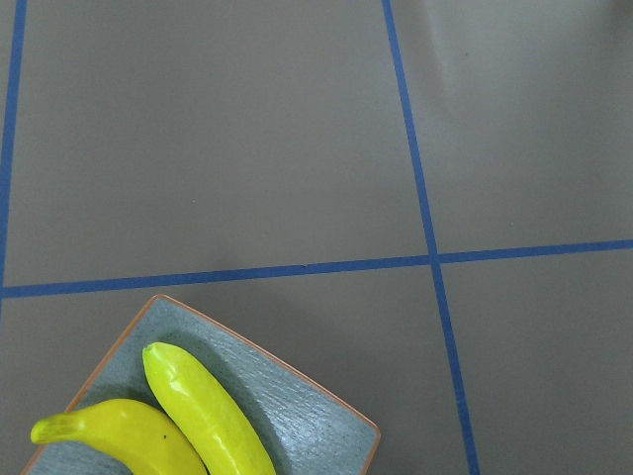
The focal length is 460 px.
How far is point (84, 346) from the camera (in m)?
0.397
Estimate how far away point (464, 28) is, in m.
0.566
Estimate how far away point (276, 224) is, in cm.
45.5
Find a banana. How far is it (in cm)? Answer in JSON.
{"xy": [126, 429], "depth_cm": 32.0}
